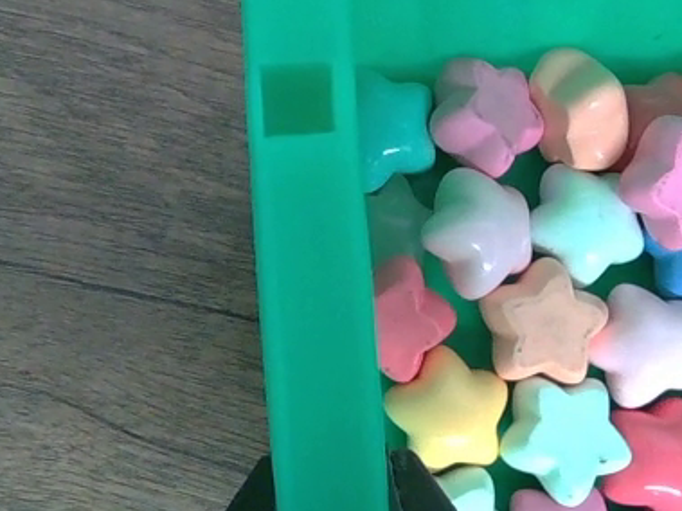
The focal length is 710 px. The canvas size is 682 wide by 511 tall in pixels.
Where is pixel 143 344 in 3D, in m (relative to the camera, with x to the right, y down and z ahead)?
(-0.039, 0.018, 0.140)

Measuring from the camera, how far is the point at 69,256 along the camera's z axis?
13.9cm

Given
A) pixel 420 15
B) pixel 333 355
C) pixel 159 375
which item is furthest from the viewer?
pixel 159 375

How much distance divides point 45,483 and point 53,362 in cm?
2.3

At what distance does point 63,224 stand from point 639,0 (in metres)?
0.114

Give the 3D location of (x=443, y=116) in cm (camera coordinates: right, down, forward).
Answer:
(1.9, -2.5, 12.8)

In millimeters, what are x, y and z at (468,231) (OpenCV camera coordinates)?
(22, -4, 124)

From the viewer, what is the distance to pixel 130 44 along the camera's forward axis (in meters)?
0.143

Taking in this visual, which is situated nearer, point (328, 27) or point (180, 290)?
point (328, 27)

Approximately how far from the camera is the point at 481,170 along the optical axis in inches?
5.21

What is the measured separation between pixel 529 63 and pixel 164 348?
0.090 m

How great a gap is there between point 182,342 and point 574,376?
7.5 cm

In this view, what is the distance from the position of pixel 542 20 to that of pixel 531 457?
7.7 cm

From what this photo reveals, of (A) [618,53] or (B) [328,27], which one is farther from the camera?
(A) [618,53]

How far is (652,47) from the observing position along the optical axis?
0.425 feet

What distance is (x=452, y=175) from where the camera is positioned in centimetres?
12.9

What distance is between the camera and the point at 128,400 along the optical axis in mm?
139

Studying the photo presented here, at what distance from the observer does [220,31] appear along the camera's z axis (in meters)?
0.145

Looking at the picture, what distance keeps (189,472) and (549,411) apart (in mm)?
70

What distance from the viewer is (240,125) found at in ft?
0.472

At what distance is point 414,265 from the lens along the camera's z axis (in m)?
0.126

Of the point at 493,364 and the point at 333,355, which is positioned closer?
the point at 333,355

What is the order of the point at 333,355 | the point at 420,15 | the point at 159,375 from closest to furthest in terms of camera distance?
the point at 333,355, the point at 420,15, the point at 159,375
